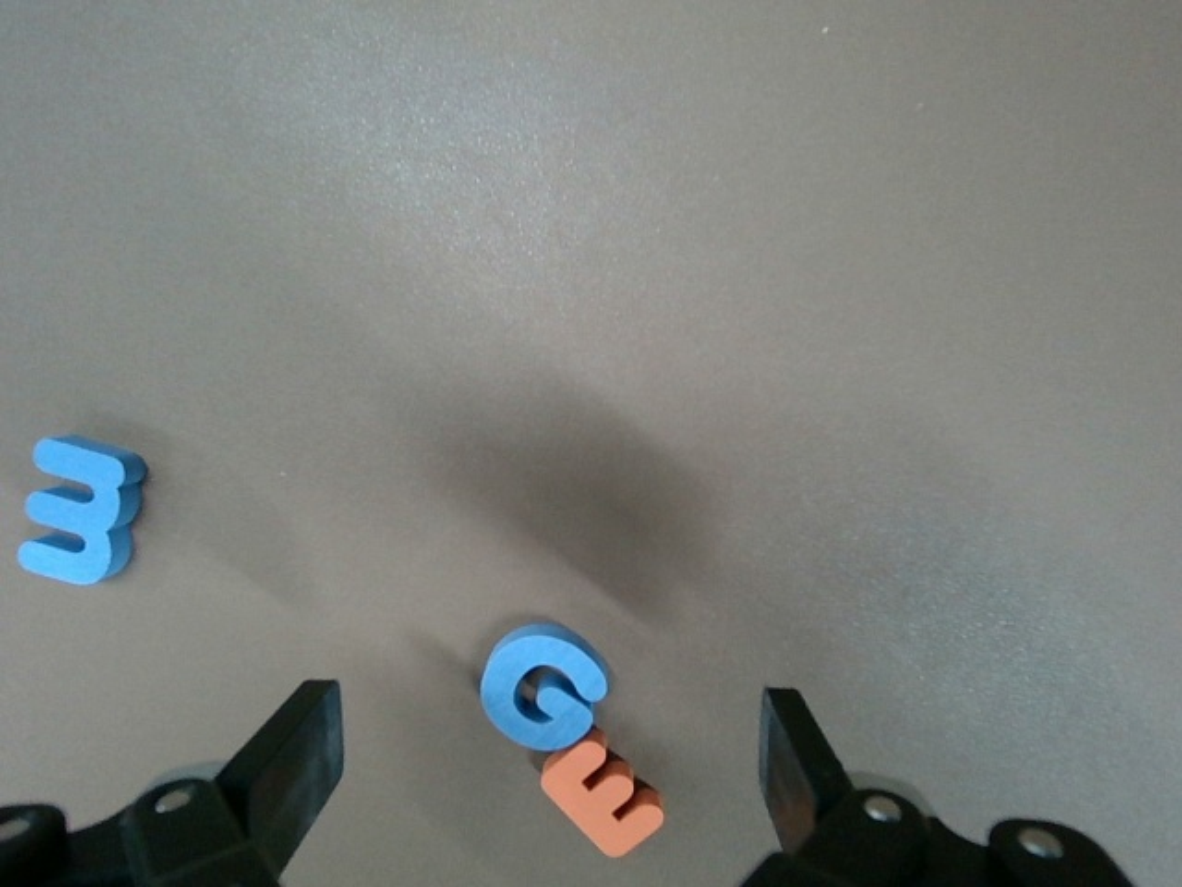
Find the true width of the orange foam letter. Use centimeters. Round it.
2

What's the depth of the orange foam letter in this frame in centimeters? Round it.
20

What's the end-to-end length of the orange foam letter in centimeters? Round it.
3

